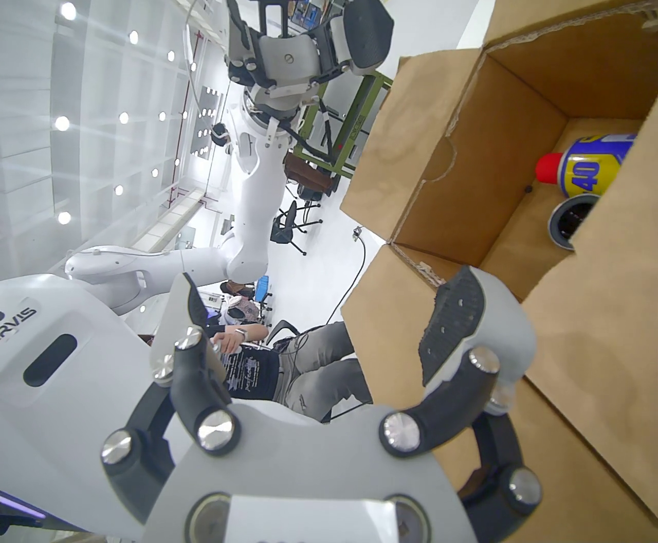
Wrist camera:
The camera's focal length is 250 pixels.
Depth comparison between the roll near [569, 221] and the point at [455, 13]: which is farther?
The point at [455, 13] sits farther back.

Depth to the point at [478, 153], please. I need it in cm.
28.4 cm or so.

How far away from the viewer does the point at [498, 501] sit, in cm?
Close to 5.3 cm.

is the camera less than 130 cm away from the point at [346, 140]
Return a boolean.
False

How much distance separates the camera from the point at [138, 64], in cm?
It's about 414.5 cm away.

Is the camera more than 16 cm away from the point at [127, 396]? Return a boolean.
True

